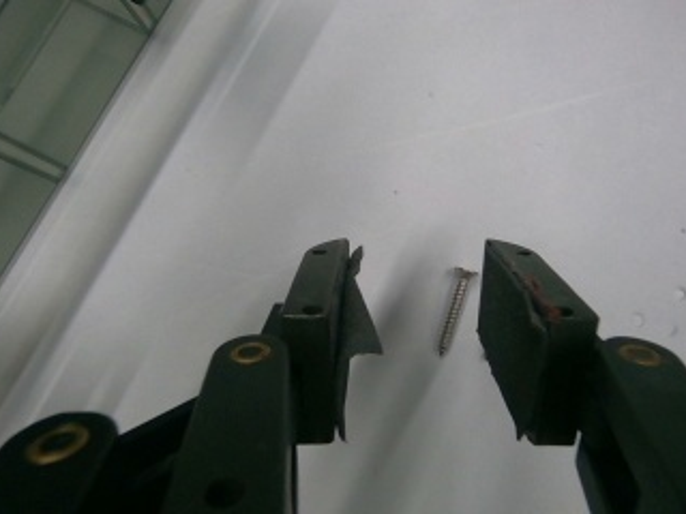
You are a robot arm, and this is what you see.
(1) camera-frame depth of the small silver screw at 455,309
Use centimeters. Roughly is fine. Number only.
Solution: 13
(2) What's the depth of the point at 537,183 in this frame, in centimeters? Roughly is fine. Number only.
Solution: 13
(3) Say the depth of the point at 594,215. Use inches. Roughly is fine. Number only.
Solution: 5
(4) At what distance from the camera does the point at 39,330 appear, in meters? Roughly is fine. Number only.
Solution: 0.13
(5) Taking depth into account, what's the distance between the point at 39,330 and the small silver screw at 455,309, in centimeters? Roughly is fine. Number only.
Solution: 11
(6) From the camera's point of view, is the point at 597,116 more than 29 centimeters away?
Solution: no
